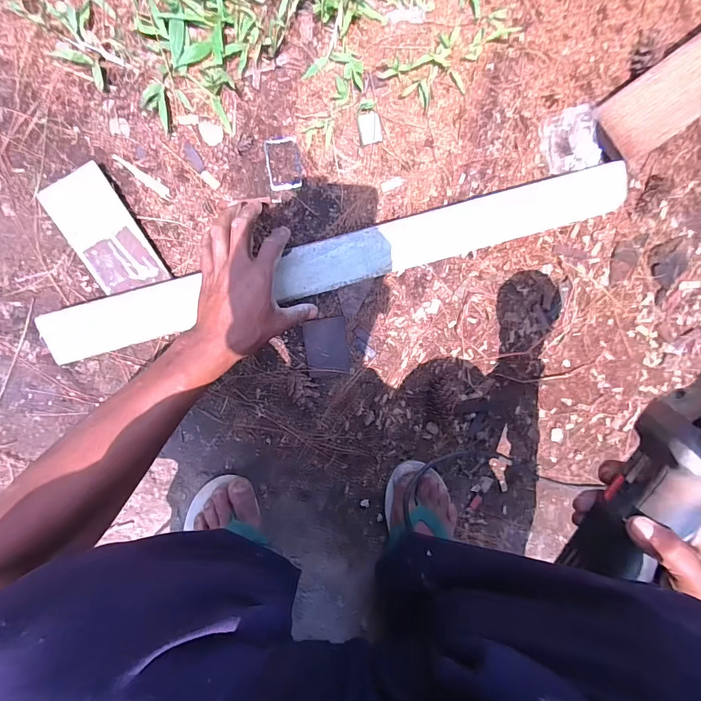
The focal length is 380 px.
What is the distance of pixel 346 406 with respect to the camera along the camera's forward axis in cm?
54.4

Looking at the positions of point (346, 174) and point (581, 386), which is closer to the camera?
point (346, 174)

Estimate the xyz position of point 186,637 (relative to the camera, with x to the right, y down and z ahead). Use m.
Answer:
(-0.074, 0.129, 0.164)

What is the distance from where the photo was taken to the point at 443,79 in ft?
1.655

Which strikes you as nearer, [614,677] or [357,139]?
[614,677]

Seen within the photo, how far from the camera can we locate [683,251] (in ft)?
1.972

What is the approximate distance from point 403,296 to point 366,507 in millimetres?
310

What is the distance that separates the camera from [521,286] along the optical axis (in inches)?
22.44

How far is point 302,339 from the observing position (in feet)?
1.714

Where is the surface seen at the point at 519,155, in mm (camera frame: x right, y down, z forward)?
(229, -264, 543)

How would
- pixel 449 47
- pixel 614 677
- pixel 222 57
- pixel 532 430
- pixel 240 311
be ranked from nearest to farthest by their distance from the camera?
pixel 614 677 < pixel 240 311 < pixel 222 57 < pixel 449 47 < pixel 532 430

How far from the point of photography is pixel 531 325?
22.69 inches

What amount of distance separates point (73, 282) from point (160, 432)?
0.269 metres

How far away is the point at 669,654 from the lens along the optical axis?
190 millimetres

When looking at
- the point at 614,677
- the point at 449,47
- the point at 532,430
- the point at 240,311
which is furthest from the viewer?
the point at 532,430

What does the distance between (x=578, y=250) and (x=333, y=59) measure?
41.7cm

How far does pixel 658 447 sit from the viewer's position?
30.9 centimetres

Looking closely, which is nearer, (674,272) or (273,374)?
(273,374)

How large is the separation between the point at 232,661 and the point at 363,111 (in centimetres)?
55.5

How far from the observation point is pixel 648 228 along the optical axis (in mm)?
593

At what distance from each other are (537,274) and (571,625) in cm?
46.0

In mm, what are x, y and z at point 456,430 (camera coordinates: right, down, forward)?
(157, 121, 576)

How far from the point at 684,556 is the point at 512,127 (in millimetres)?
515
